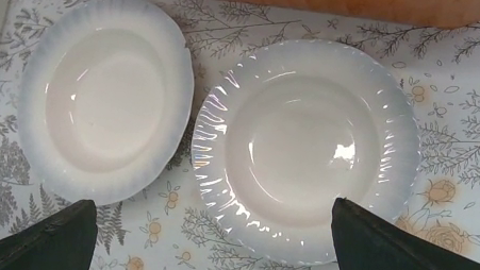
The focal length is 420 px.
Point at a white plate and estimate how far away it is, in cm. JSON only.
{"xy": [308, 127], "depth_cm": 36.0}
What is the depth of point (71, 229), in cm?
12.3
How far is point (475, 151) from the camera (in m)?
0.32
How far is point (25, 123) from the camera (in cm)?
43.9
